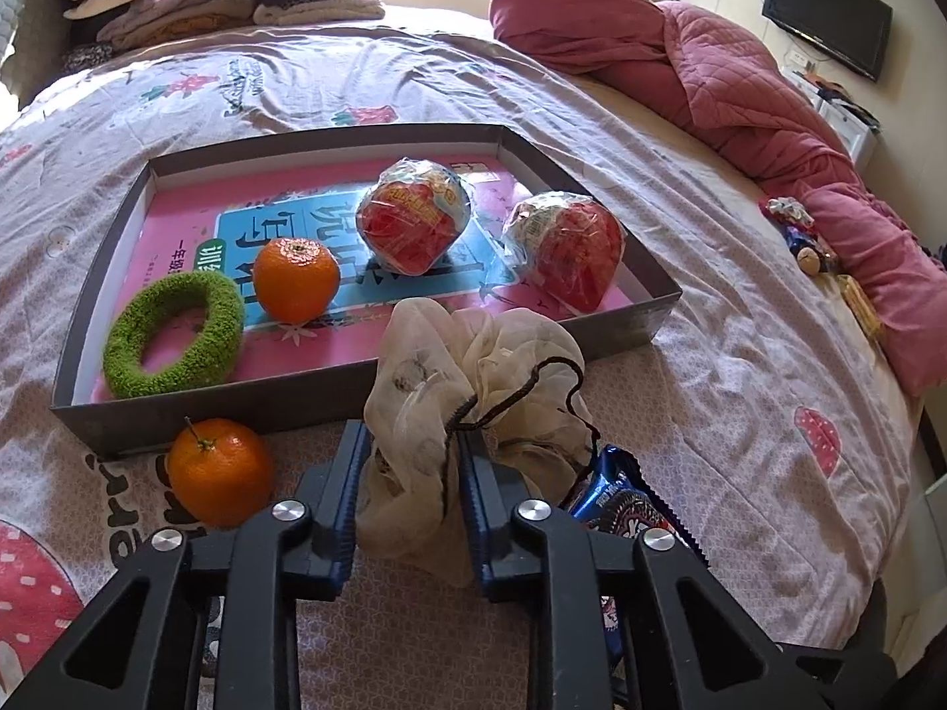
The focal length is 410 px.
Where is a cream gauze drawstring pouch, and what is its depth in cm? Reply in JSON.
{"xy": [476, 389], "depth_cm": 11.5}
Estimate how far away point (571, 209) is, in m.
0.188
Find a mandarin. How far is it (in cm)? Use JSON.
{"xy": [297, 280], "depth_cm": 17.1}
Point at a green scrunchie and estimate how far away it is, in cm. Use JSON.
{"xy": [174, 336], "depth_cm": 17.2}
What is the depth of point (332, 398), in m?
0.148
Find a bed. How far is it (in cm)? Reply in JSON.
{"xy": [722, 403], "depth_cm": 17.9}
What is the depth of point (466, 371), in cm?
11.7
